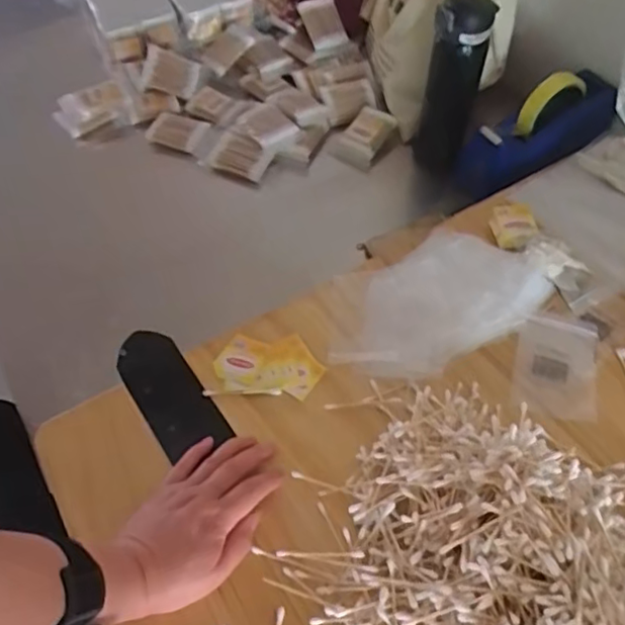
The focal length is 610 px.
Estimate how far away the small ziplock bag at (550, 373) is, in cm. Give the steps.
Edges: (555, 315), (556, 417)
Actual size ≈ 9.8 cm
Size in pixels = √((556 - 555)² + (417 - 315)²) = 102 px
Depth = focal length × actual size / size in pixels = 610 × 9.8 / 102 = 58.6 cm
